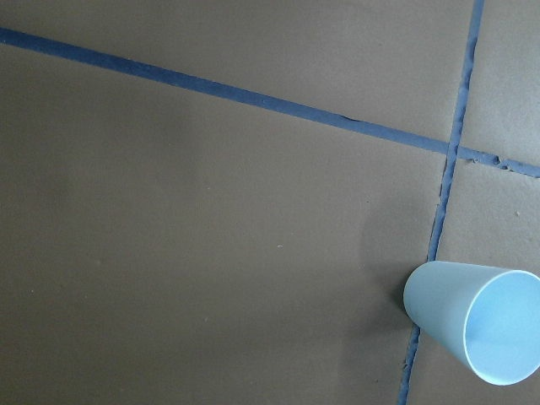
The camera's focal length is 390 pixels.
(1) Say which is nearer to the lens: the spot at (359,18) or the spot at (55,310).
Solution: spot at (55,310)
(2) What depth would a depth sensor at the camera report for the spot at (261,18)? Measure in millimeters.
Solution: 284
(3) The spot at (193,291) closer than 400 mm to the lens? Reply YES or NO.
Solution: YES.
(4) If I'm looking through this camera, how far away is the spot at (27,89)? Measure in millimeters.
Solution: 251
